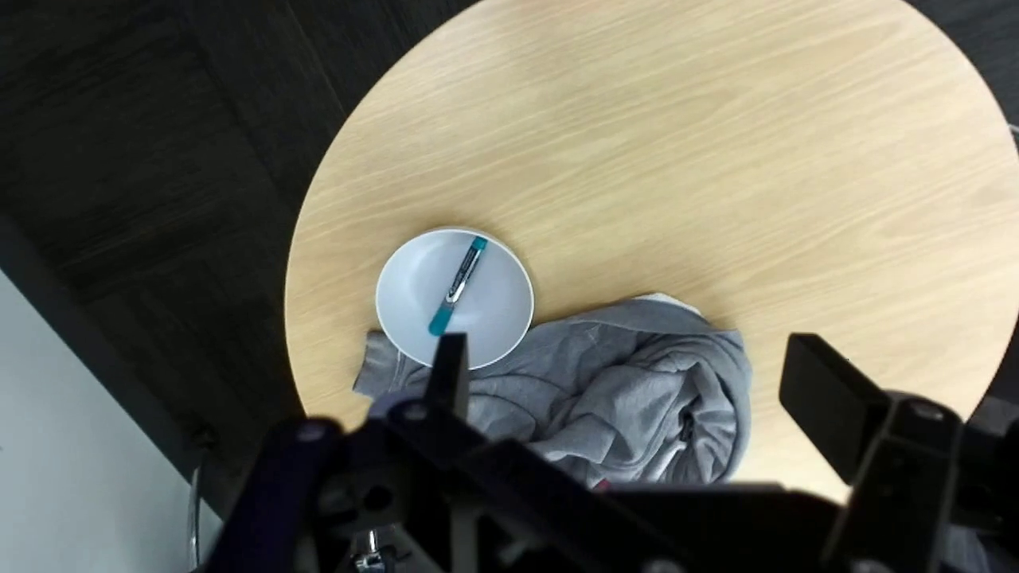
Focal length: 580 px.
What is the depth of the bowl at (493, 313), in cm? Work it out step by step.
True size: about 17.5 cm
Opposite edges: (376, 292), (534, 303)
Size in pixels = sqrt((534 - 376)^2 + (303 - 292)^2) = 158 px
Depth = focal length * true size / size in pixels = 580 * 17.5 / 158 = 64.2 cm
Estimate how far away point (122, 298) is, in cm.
145.1
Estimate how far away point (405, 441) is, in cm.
10.7
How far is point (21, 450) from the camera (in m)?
1.25
